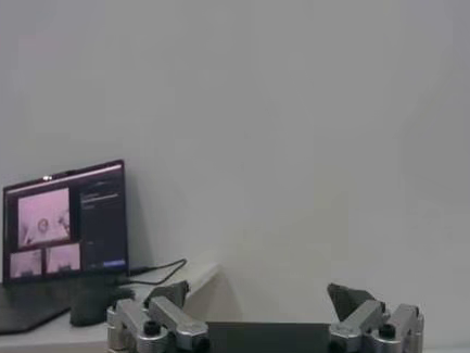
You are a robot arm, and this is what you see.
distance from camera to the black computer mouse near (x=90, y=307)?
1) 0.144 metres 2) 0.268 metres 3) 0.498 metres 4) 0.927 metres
3) 0.498 metres

